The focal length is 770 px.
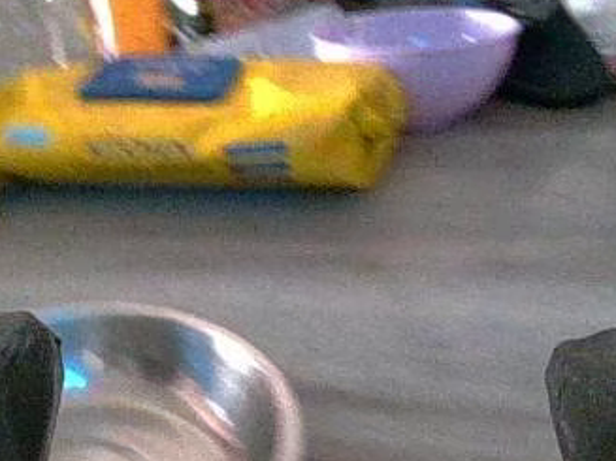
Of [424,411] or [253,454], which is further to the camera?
[424,411]

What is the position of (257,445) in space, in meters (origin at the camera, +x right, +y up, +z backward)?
(-0.015, -0.063, -0.219)

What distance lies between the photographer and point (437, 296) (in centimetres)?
33.8

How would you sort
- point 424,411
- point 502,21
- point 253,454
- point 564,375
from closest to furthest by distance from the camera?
1. point 564,375
2. point 253,454
3. point 424,411
4. point 502,21

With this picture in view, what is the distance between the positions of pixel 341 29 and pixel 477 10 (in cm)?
9.9

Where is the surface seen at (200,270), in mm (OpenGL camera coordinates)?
(-53, -20, -374)

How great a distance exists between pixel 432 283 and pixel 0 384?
28.8cm

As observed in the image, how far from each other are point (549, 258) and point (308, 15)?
326mm

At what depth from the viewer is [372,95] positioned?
16.83 inches

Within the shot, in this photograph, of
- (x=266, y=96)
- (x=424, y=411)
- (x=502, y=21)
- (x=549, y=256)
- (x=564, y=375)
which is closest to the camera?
(x=564, y=375)

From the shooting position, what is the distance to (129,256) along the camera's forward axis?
0.40 metres

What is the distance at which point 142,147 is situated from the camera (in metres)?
0.43

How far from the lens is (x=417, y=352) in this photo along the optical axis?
300 millimetres

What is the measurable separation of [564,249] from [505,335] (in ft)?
0.27

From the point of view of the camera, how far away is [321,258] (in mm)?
379

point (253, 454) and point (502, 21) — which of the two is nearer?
point (253, 454)

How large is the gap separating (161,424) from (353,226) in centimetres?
18.9

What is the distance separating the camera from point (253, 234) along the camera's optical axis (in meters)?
0.41

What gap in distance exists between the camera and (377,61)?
0.50m

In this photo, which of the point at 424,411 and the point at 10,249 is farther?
the point at 10,249

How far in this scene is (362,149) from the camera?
417 millimetres

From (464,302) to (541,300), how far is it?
3.2 cm

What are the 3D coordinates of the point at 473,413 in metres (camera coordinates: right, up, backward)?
(0.058, -0.064, -0.265)
